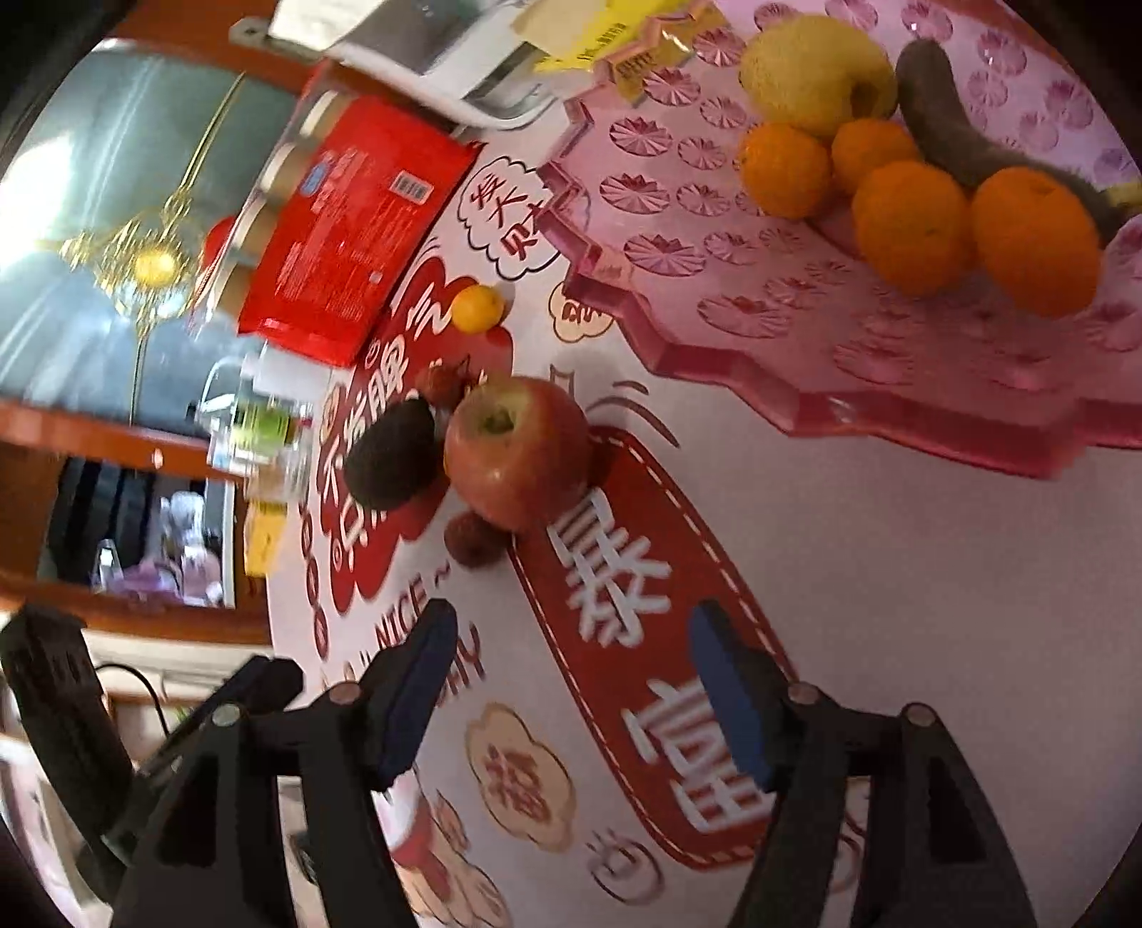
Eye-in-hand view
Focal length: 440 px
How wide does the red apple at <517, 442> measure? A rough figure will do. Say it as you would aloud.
six centimetres
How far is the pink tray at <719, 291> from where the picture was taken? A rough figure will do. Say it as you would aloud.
twelve centimetres
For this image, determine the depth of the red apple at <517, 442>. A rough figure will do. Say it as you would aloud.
sixteen centimetres
